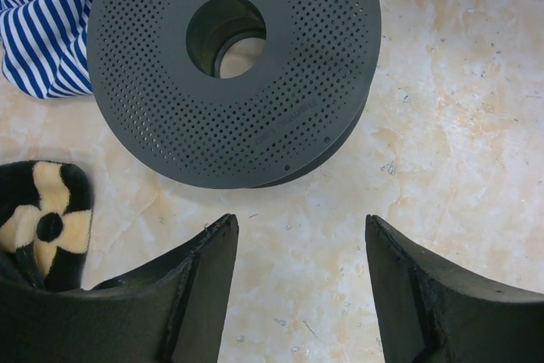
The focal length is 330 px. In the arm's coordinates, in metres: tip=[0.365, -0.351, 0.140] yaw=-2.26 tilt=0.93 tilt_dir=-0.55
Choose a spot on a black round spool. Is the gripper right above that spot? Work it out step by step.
Black round spool: pixel (240, 131)
Where the gripper would land: (328, 212)
Gap right in the image ≈ -0.048 m
Gap up in the image ≈ 0.054 m
Image right, in the arm's axes = (cos(yaw), sin(yaw)) = (cos(-2.26), sin(-2.26)) = (-0.636, -0.772)
Image up, in the arm's axes = (-sin(yaw), cos(yaw)) = (0.772, -0.636)
Move = gap right × image right + gap up × image up = -0.048 × (-0.636, -0.772) + 0.054 × (0.772, -0.636) = (0.072, 0.003) m
Target = tip + move = (0.365, -0.351) + (0.072, 0.003) = (0.437, -0.348) m
Length of the move = √(0.072² + 0.003²) = 0.072 m
Lined up (within 0.02 m)? 0.072 ≥ 0.02, so no
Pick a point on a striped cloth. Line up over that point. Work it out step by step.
Striped cloth: pixel (38, 26)
Where the gripper would land: (328, 212)
Gap right in the image ≈ -0.224 m
Gap up in the image ≈ 0.147 m
Image right, in the arm's axes = (cos(yaw), sin(yaw)) = (cos(-2.26), sin(-2.26)) = (-0.636, -0.772)
Image up, in the arm's axes = (-sin(yaw), cos(yaw)) = (0.772, -0.636)
Move = gap right × image right + gap up × image up = -0.224 × (-0.636, -0.772) + 0.147 × (0.772, -0.636) = (0.256, 0.079) m
Target = tip + move = (0.365, -0.351) + (0.256, 0.079) = (0.621, -0.272) m
Length of the move = √(0.256² + 0.079²) = 0.268 m
Lined up before the move (within 0.02 m)? 0.268 ≥ 0.02, so no
